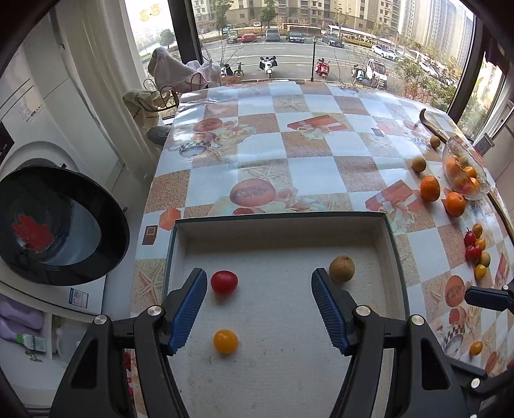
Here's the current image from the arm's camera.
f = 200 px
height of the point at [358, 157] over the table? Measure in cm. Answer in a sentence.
Its height is 0.0 cm.
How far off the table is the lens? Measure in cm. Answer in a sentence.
It's 18.8 cm up.
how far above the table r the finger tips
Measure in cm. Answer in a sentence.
The drop is 5.7 cm.
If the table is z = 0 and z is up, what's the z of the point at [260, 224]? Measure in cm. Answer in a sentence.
It's 2.6 cm up.
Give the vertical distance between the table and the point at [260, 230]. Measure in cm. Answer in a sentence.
Its height is 1.8 cm.
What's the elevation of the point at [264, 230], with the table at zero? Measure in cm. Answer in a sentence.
It's 1.7 cm up.
